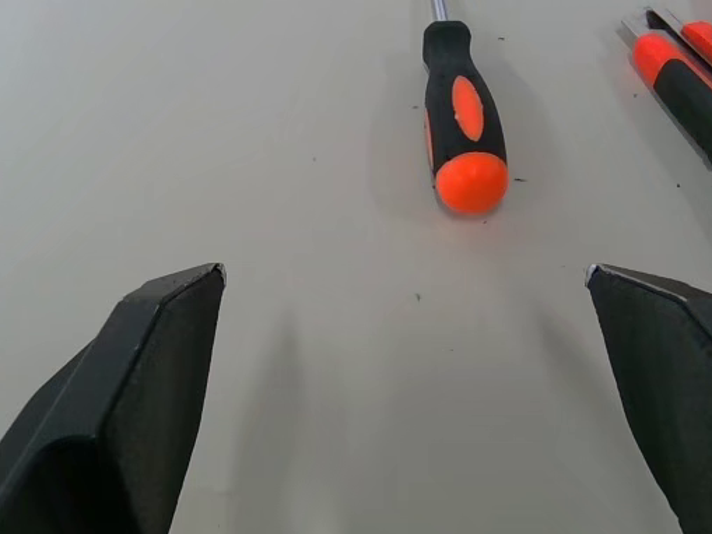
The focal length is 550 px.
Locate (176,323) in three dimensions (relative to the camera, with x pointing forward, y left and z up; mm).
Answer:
(79, 25, -8)

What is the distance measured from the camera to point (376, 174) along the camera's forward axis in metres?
0.178

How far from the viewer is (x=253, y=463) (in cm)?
13.7

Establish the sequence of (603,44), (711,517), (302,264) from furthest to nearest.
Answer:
(603,44) > (302,264) > (711,517)

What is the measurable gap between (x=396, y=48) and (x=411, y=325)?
0.373 feet

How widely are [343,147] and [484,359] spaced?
0.281ft

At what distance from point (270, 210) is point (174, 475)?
10.9 centimetres

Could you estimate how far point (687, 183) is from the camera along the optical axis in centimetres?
16.2

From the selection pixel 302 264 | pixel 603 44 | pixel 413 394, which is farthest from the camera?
pixel 603 44

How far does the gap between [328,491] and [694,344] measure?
3.54 inches

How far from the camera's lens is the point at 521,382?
0.138 meters

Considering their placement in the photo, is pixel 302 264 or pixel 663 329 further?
pixel 302 264

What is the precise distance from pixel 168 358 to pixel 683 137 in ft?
0.552

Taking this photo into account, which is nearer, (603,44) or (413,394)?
(413,394)

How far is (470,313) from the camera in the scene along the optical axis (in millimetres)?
150

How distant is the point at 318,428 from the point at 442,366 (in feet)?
0.116

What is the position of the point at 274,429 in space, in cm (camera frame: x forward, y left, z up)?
(14.0, 2.0, -4.1)

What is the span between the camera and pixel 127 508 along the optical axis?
0.210ft

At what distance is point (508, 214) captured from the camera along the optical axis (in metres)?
0.165

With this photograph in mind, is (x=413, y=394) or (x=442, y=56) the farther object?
(x=442, y=56)

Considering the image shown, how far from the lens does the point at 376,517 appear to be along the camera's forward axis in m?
0.128

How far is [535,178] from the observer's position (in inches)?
6.71

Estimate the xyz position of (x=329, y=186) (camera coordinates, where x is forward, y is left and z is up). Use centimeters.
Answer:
(17.7, 0.8, 2.6)
